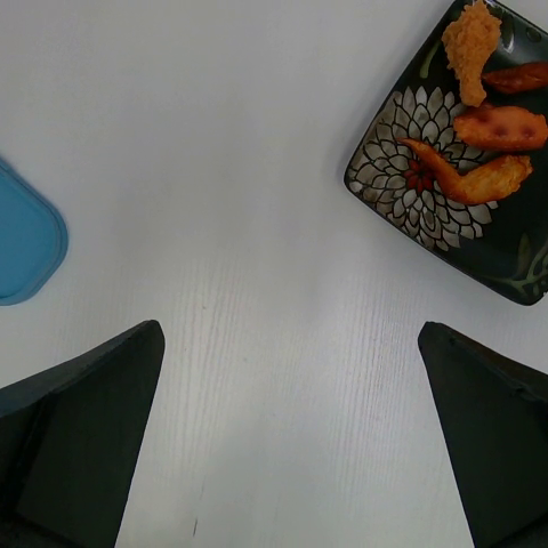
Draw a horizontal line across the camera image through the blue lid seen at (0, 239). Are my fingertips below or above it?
Below.
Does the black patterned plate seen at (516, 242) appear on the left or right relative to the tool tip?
right
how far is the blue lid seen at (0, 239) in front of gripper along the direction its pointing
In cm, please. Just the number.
18.4
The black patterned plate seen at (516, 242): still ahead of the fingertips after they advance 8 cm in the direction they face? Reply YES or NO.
YES.
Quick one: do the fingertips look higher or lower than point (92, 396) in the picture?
Higher.
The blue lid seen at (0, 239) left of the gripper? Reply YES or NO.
YES.
